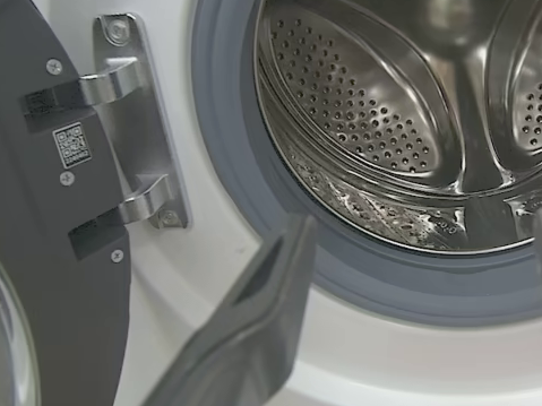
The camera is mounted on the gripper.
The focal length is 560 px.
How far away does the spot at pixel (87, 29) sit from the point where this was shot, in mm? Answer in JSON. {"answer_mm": 365}
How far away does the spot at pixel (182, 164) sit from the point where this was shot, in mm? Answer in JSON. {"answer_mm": 402}
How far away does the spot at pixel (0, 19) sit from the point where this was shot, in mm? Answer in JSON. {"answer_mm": 296}
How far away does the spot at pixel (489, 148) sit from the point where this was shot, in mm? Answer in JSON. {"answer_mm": 725}
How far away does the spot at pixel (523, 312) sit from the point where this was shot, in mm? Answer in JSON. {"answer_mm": 386}
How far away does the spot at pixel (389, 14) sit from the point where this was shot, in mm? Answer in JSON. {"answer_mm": 672}
